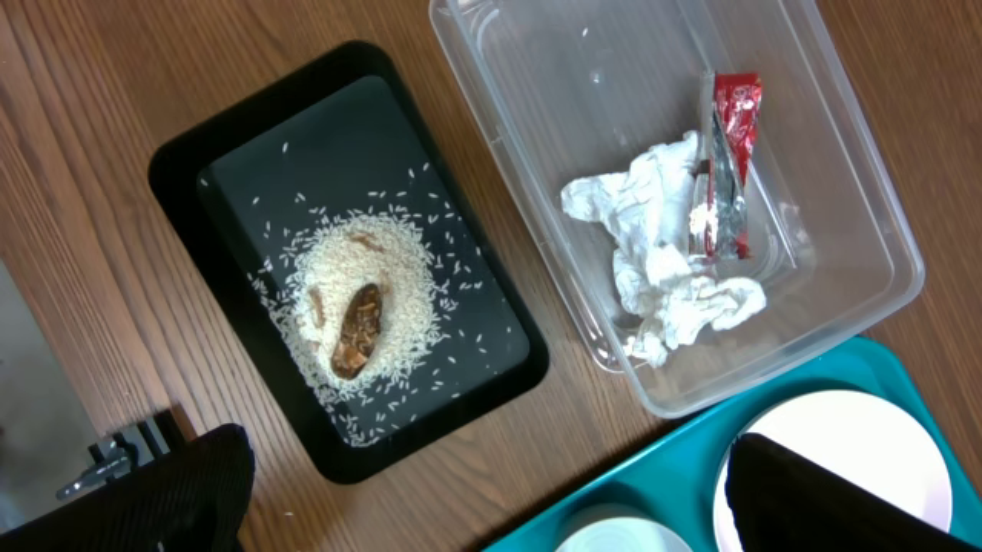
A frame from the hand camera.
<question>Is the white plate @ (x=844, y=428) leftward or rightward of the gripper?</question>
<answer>My answer: right.</answer>
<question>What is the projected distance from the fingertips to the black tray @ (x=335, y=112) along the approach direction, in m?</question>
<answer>Roughly 0.317 meters ahead of the tips.</answer>
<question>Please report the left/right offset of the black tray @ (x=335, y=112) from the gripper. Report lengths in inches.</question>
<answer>Looks like 4.6 inches to the left.</answer>
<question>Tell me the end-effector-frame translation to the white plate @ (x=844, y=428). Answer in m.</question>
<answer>You'd move 0.279 meters to the right, 0.207 meters down and 0.228 meters forward.</answer>
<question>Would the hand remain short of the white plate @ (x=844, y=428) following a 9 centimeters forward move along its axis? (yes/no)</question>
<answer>Yes.</answer>
